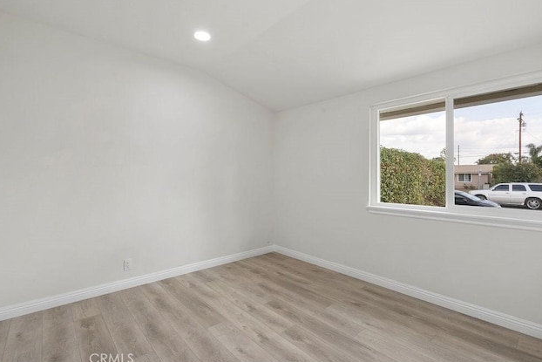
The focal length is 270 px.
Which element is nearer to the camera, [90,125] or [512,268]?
[512,268]

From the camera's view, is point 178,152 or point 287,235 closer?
point 178,152

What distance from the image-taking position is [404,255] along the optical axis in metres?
2.84

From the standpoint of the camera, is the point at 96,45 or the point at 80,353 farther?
the point at 96,45

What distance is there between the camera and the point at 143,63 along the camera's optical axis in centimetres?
305

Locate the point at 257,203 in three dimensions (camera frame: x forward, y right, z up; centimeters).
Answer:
(419, -21, -36)

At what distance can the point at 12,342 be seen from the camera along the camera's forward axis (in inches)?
79.1

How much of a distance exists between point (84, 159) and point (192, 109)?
135 cm

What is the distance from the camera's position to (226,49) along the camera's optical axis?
2903 millimetres

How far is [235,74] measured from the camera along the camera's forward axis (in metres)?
3.43

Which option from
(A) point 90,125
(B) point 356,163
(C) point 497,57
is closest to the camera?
(C) point 497,57

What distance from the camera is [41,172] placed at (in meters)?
2.47

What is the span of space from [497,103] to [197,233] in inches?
136

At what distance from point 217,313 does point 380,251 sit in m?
1.87

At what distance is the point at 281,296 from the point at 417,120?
238 cm

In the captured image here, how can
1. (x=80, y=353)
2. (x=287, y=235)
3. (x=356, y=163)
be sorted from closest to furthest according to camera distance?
(x=80, y=353), (x=356, y=163), (x=287, y=235)

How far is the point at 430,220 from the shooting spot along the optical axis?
2666 mm

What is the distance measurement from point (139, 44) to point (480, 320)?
4.22m

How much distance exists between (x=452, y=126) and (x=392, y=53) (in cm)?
92

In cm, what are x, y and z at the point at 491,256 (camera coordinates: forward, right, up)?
(230, 188, -64)

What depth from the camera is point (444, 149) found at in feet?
8.79

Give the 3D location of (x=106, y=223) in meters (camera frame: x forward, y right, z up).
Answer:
(2.82, -1.74, -0.45)

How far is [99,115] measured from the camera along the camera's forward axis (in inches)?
109
